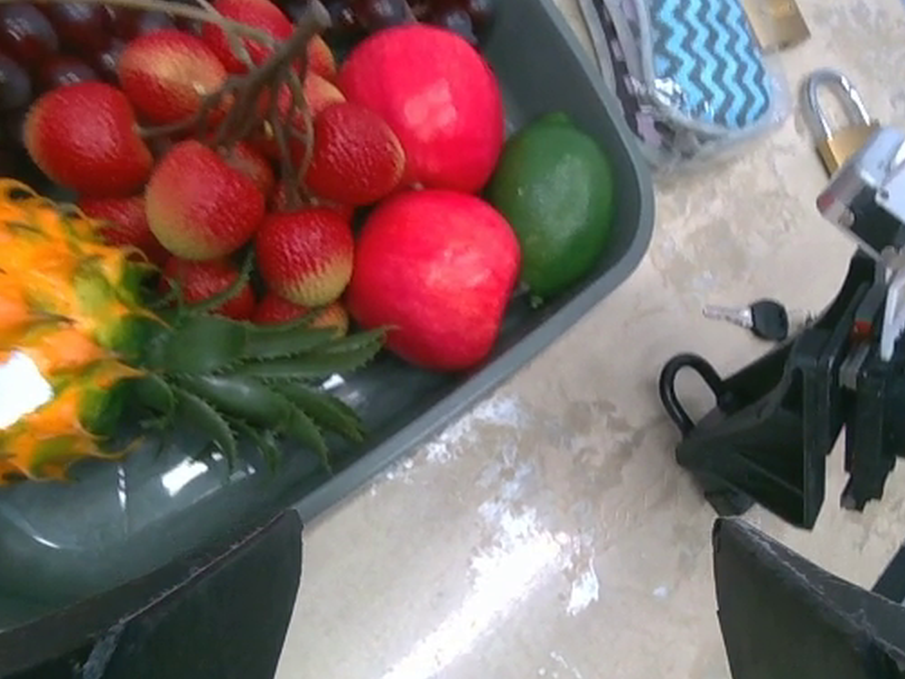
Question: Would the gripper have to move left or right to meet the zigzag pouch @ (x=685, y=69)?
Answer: Right, no doubt.

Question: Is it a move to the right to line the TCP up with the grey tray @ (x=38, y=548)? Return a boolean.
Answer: false

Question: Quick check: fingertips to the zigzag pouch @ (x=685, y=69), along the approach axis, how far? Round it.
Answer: It's 32 cm.

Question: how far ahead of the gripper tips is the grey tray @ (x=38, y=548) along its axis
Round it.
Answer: That'd be 6 cm.

